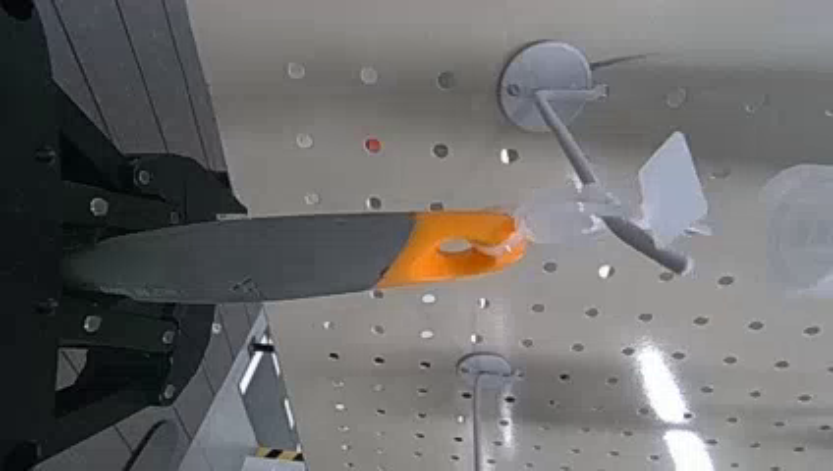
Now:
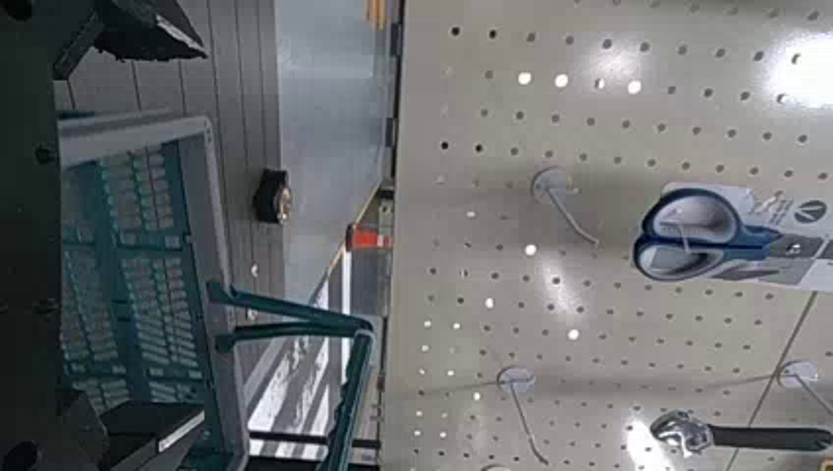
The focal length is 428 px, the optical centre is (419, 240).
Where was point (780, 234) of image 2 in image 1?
out of view
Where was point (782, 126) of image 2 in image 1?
out of view
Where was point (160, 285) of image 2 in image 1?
out of view
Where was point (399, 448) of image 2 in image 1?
out of view
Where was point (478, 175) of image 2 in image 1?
[382, 354]
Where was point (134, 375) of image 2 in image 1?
out of view
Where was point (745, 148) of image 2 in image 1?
[774, 341]
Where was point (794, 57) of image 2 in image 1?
out of view
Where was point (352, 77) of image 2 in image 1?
out of view
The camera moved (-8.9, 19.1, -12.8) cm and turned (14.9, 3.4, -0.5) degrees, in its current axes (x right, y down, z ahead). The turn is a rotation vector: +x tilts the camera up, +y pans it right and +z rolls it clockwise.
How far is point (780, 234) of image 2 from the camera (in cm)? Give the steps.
Match in image 1: out of view, so can't triangulate
Estimated depth ≈ 28.5 cm
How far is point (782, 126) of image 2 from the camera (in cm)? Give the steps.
Match in image 1: out of view, so can't triangulate
Estimated depth ≈ 34.0 cm
